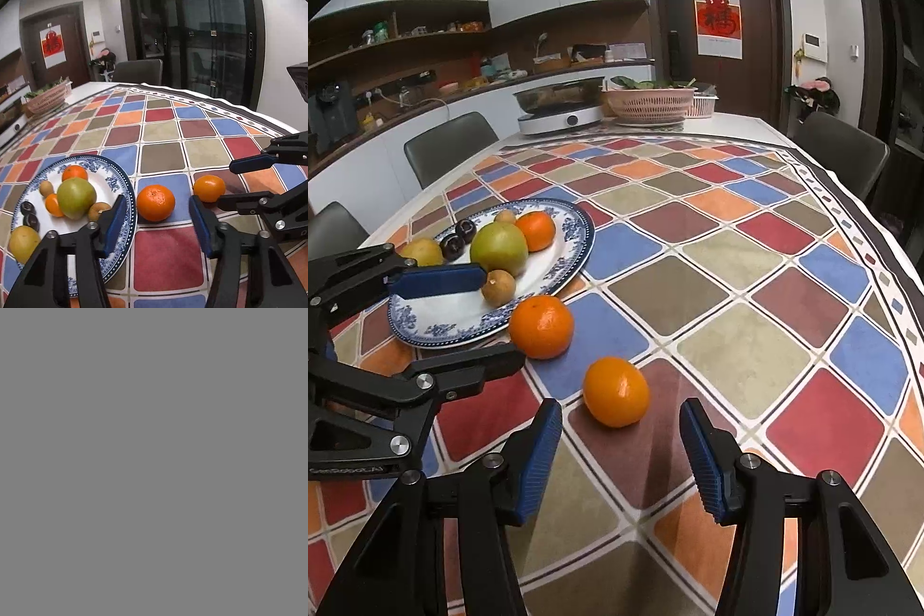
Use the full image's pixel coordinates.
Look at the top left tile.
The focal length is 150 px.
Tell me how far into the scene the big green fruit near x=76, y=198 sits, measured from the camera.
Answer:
0.131 m from the camera.
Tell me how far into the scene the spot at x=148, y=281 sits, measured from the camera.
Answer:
0.098 m from the camera.
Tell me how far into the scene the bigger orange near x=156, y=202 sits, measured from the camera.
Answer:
0.133 m from the camera.
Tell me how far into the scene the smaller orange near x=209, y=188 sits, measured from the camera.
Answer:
0.144 m from the camera.
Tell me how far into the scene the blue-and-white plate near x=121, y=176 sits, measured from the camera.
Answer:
0.184 m from the camera.
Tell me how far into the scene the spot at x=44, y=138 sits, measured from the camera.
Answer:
0.338 m from the camera.
